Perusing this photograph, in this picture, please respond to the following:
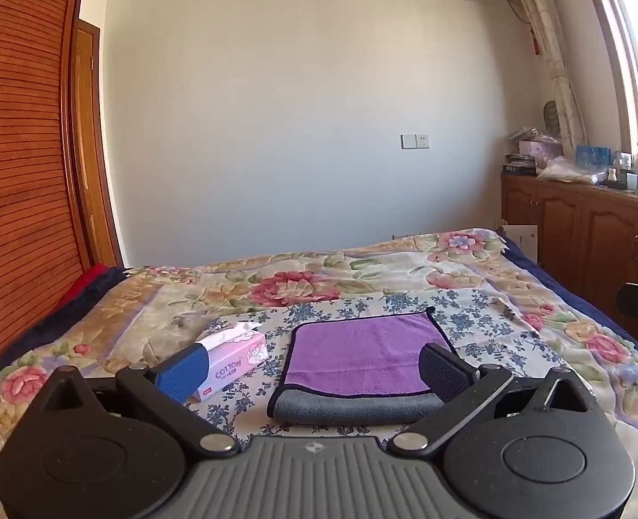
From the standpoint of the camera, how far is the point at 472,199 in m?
1.904

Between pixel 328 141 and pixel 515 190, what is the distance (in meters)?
1.174

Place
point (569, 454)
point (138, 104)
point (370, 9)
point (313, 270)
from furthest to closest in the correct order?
point (138, 104)
point (370, 9)
point (313, 270)
point (569, 454)

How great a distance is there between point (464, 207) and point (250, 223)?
1.335 m

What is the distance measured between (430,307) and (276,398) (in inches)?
16.61

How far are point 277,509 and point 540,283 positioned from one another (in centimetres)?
97.0

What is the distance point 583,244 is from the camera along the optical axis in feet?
3.763

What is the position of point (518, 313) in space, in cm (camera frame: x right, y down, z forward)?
(46.4, 12.1, 65.4)

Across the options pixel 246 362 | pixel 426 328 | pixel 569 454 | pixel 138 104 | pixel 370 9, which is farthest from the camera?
pixel 138 104

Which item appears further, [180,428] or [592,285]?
[592,285]

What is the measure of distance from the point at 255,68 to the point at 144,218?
1170 mm

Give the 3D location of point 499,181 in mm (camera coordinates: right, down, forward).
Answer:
(1175, -519, 1865)

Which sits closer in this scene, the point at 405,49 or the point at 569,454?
the point at 569,454

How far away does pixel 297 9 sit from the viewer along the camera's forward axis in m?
1.565

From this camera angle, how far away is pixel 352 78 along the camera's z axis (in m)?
1.704

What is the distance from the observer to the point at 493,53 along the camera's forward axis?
5.315ft

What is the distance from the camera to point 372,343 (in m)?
0.584

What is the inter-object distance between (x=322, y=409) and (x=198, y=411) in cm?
19.5

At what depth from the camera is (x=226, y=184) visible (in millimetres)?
1866

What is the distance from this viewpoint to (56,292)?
0.768 meters

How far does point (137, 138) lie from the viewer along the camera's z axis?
5.752 ft

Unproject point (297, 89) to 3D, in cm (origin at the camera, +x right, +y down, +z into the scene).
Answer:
(-12.3, -99.0, 171.9)

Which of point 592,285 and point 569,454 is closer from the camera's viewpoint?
point 569,454
